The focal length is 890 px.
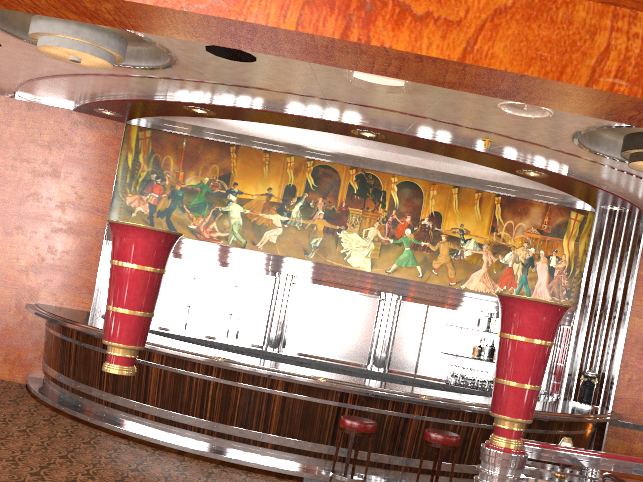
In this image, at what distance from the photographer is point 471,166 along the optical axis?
1155 centimetres

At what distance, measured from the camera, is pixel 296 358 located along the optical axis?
11.3 meters

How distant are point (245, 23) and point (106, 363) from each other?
108 inches

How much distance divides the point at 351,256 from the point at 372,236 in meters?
0.38

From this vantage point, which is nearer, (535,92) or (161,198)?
(535,92)

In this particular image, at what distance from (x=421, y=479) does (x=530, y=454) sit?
4341 mm

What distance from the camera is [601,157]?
8.45 meters

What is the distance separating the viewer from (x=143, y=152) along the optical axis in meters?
11.8

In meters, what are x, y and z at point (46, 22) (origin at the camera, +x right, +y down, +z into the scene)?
(-2.23, -1.76, 7.40)

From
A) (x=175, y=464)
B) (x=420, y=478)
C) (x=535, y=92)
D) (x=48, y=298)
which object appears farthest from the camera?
(x=48, y=298)

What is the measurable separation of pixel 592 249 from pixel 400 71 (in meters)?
9.82

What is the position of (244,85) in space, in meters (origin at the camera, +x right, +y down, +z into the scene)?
(-0.71, -1.43, 8.36)

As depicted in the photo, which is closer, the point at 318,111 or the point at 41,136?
the point at 318,111

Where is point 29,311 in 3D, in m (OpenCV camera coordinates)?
(-3.47, 0.84, 10.61)

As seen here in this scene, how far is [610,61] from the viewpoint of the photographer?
2.10 m

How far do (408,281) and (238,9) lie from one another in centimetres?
963

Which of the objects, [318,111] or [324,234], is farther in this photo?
[324,234]

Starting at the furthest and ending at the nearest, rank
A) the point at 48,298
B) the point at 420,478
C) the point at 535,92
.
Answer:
the point at 48,298, the point at 420,478, the point at 535,92

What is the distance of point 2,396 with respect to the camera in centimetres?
1019

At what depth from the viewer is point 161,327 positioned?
11840 mm

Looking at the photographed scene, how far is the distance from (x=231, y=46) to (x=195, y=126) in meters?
9.52

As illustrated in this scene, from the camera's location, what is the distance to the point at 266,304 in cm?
1184

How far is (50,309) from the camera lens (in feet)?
35.2
